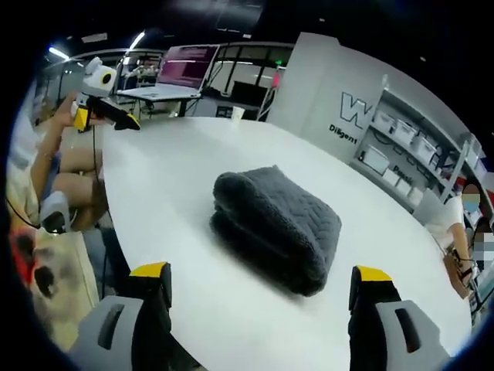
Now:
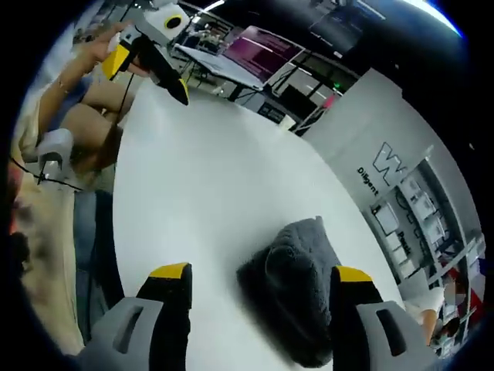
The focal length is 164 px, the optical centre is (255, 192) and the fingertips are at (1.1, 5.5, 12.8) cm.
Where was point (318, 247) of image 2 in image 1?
[272, 181]
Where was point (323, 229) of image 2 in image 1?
[280, 172]
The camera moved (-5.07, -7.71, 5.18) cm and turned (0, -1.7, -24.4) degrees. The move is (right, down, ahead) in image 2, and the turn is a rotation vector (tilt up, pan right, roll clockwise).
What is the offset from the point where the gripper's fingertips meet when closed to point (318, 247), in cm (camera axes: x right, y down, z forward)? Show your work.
Match in image 1: (272, 181)
Lens distortion: too large to triangulate
Depth ≈ 22.2 cm
Right of the camera ≈ 9.4 cm
Down from the camera ≈ 8.3 cm
Offset = (right, down, depth) - fingertips = (9.4, 8.3, 22.2) - (1.1, 5.5, 12.8) = (8.3, 2.8, 9.4) cm
If I closed now, would that point be between the fingertips? no
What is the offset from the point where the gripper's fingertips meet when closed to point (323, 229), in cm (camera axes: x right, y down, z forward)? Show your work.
Match in image 1: (280, 172)
Lens distortion: too large to triangulate
Depth ≈ 26.3 cm
Right of the camera ≈ 11.8 cm
Down from the camera ≈ 6.5 cm
Offset = (right, down, depth) - fingertips = (11.8, 6.5, 26.3) - (1.1, 5.5, 12.8) = (10.7, 1.0, 13.5) cm
If I closed now, would that point be between the fingertips? no
